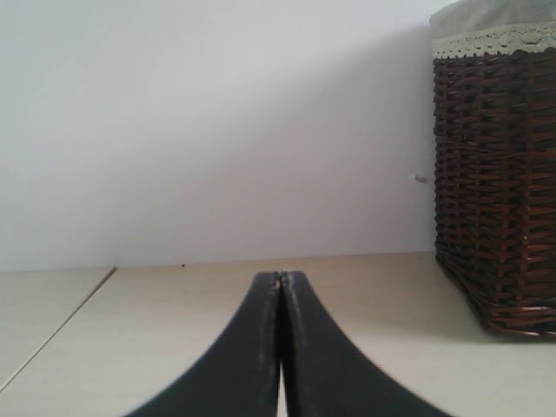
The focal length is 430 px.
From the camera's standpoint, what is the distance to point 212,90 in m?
0.61

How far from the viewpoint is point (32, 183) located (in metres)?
0.67

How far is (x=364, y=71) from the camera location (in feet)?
1.96

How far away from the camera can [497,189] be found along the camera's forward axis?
433 millimetres

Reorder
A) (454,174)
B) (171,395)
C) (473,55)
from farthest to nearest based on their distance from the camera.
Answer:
(454,174)
(473,55)
(171,395)

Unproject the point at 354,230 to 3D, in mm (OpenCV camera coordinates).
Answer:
(123, 65, 668)

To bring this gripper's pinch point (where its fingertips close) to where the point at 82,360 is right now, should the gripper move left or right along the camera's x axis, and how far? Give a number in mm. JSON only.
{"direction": "left", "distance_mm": 215}

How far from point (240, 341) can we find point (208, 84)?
56.8 cm

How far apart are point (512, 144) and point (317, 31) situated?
29.9cm

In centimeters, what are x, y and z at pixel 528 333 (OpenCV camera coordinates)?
(26.0, 14.9, 44.6)

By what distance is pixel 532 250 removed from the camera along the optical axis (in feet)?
1.39

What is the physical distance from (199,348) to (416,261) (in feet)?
1.13

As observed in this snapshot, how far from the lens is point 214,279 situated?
0.64m

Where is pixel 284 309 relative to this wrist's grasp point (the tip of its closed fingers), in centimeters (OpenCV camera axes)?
(0.0, -0.5, -2.5)

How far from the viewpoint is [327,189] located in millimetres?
650

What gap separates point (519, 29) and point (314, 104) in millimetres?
290

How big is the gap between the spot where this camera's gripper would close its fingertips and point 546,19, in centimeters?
36.5

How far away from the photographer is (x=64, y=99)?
0.63 m

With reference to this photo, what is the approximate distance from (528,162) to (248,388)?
414 millimetres

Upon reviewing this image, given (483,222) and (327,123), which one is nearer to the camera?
(483,222)

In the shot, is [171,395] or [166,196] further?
[166,196]

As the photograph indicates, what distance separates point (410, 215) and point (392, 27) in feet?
0.90

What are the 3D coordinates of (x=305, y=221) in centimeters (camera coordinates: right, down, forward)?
(4.5, 5.1, 66.7)

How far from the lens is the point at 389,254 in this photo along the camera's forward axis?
0.67 metres

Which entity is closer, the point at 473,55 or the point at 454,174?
the point at 473,55

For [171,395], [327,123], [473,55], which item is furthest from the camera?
[327,123]

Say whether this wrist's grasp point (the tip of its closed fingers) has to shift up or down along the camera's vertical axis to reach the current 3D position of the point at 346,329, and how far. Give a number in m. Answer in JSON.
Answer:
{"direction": "down", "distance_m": 0.130}
